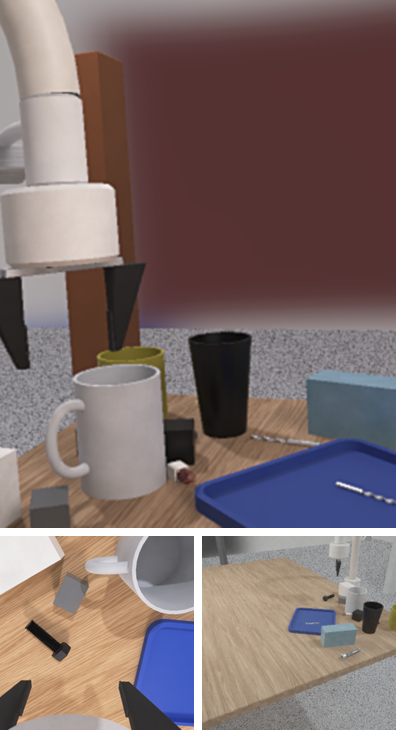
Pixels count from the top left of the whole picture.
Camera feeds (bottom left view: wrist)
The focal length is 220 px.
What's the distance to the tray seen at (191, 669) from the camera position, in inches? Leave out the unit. 13.2
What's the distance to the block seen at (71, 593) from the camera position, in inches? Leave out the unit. 9.9
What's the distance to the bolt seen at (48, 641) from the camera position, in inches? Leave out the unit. 11.3
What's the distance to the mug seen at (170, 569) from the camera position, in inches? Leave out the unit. 10.8
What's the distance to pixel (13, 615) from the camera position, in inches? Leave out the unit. 11.3
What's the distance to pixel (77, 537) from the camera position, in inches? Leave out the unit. 10.0
